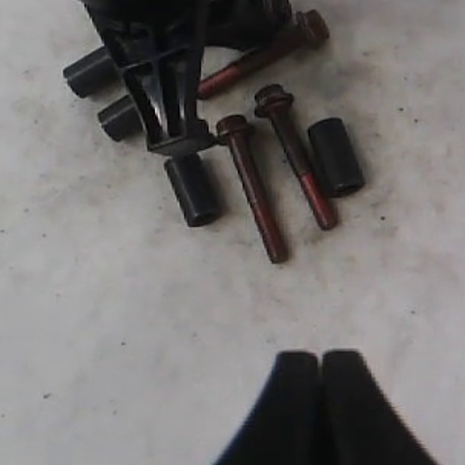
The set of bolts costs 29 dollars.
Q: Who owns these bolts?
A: Can't tell from the photo
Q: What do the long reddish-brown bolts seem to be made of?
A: Metal
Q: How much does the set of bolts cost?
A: 29 dollars
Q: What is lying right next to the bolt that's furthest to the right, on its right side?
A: A short black cylinder
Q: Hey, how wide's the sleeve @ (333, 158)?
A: 1.8 cm or so.
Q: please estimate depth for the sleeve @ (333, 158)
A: Around 34.4 cm.
